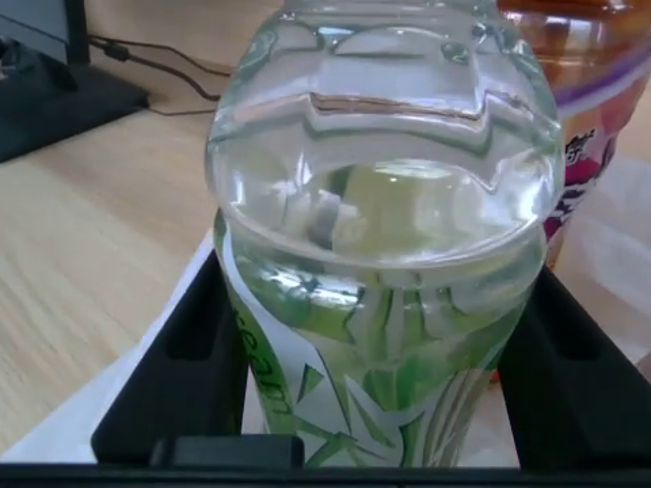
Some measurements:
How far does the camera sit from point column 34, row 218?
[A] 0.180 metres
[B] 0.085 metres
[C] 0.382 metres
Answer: C
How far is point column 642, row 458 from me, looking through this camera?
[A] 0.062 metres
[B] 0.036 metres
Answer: A
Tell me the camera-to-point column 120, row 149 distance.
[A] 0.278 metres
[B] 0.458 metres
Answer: B
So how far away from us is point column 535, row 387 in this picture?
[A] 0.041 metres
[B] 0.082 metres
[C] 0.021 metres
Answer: B
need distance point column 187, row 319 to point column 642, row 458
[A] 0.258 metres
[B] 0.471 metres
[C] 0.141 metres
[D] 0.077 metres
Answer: D
